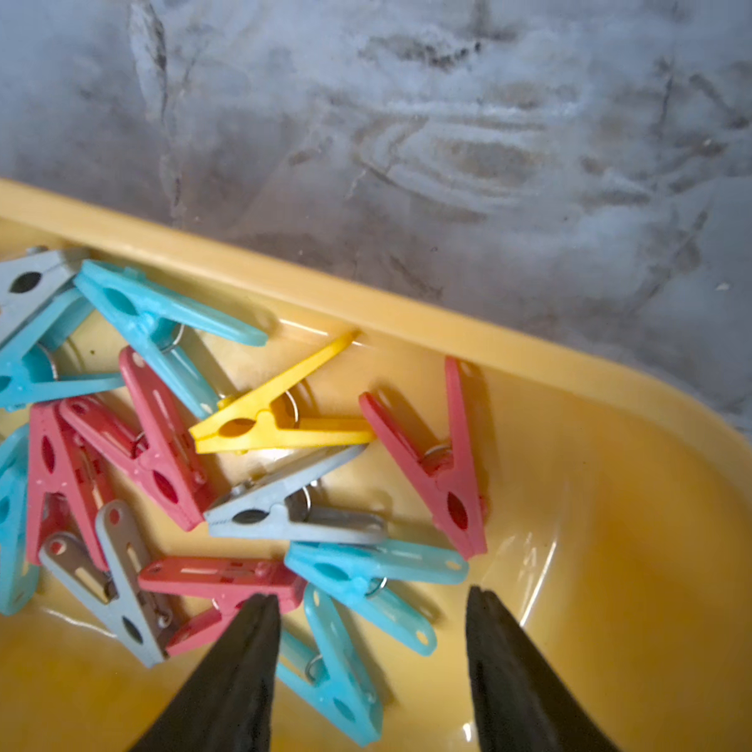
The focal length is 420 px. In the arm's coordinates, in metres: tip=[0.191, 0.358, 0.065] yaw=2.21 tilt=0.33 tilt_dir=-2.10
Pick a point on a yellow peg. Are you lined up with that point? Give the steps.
Yellow peg: pixel (242, 427)
Spot straight below the gripper: (395, 517)
Offset right in the picture ≈ -0.045 m
Offset up in the picture ≈ 0.030 m
Picture right, in the arm's axes = (cos(yaw), sin(yaw)) = (cos(2.21), sin(2.21)) = (-0.597, 0.803)
Picture up, in the arm's axes = (-sin(yaw), cos(yaw)) = (-0.803, -0.597)
Move = offset right · picture right + offset up · picture up = -0.045 · (-0.597, 0.803) + 0.030 · (-0.803, -0.597) = (0.003, -0.054) m
Target = tip + move = (0.191, 0.358) + (0.003, -0.054) = (0.194, 0.304) m
Length of the move = √(0.003² + (-0.054)²) = 0.054 m
Lined up (within 0.02 m)? 0.054 ≥ 0.02, so no
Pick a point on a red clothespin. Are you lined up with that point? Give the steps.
Red clothespin: pixel (155, 455)
Spot straight below the gripper: (395, 517)
Offset right in the picture ≈ -0.071 m
Offset up in the picture ≈ 0.022 m
Picture right, in the arm's axes = (cos(yaw), sin(yaw)) = (cos(2.21), sin(2.21)) = (-0.597, 0.803)
Picture up, in the arm's axes = (-sin(yaw), cos(yaw)) = (-0.803, -0.597)
Move = offset right · picture right + offset up · picture up = -0.071 · (-0.597, 0.803) + 0.022 · (-0.803, -0.597) = (0.025, -0.070) m
Target = tip + move = (0.191, 0.358) + (0.025, -0.070) = (0.216, 0.288) m
Length of the move = √(0.025² + (-0.070)²) = 0.074 m
Lined up (within 0.02 m)? 0.074 ≥ 0.02, so no
